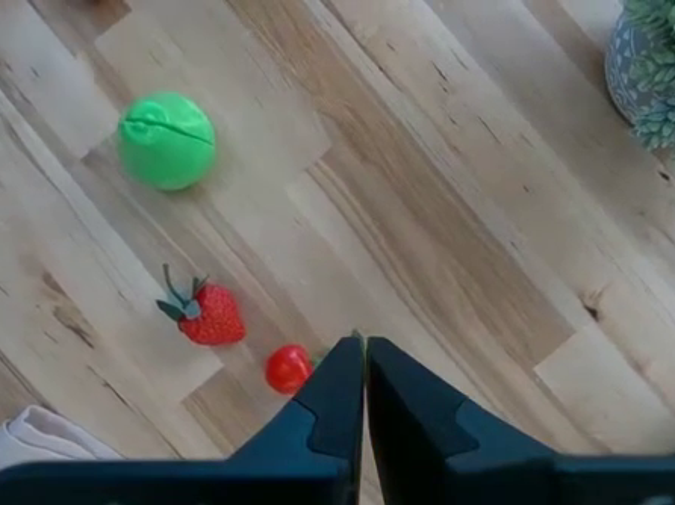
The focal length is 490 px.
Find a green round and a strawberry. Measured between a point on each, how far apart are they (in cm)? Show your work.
Green round: pixel (165, 130), depth ≈ 22.7 cm
Strawberry: pixel (206, 315), depth ≈ 25.4 cm
Difference across the image ≈ 8.9 cm
Depth difference = 25.4 − 22.7 = 2.7 cm
Straight-line distance = √(difference across the image² + depth difference²) = √(8.9² + 2.7²) = 9.3 cm
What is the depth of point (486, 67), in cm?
28.2
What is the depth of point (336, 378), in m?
0.082
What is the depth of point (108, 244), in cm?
27.7
